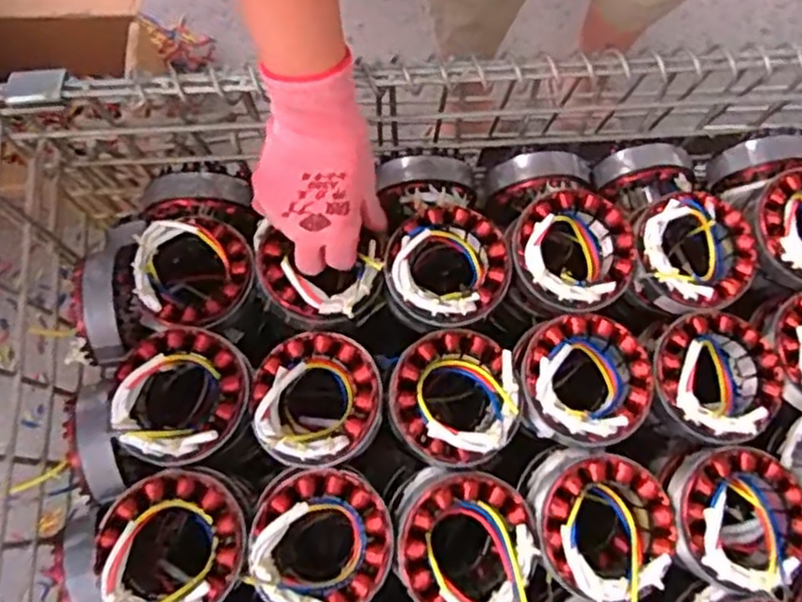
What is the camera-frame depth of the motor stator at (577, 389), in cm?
50.5
